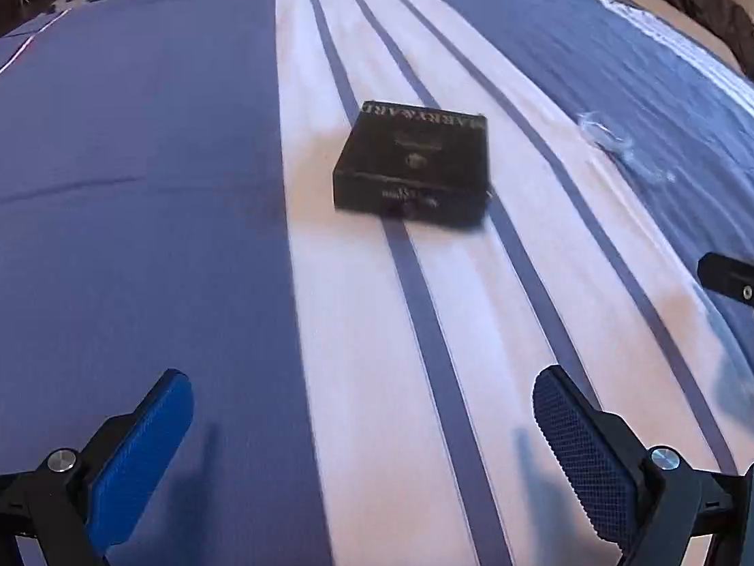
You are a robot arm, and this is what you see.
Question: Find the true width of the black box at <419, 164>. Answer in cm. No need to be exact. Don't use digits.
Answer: Seven centimetres

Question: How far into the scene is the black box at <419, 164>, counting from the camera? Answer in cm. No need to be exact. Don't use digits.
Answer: Eighteen centimetres

